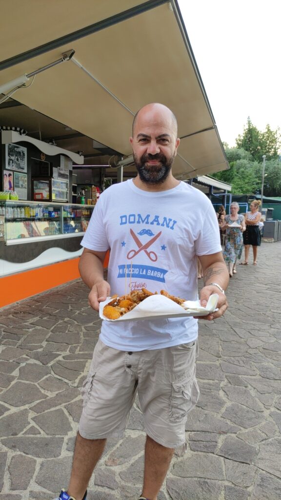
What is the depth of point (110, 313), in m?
1.51
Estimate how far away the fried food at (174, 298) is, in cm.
159.2
